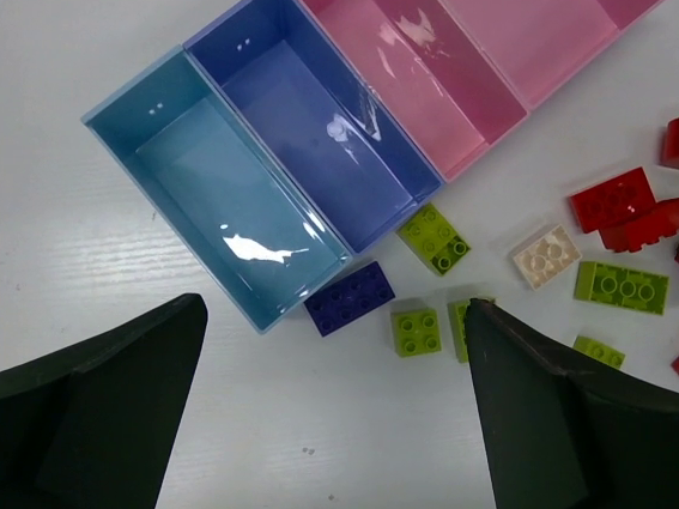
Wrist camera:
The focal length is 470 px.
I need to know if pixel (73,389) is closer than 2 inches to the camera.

no

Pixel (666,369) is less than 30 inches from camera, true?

yes

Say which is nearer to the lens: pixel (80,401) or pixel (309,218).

pixel (80,401)

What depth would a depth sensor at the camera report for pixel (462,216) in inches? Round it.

14 inches

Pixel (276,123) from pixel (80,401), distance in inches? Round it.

12 inches

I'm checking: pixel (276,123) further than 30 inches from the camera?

no

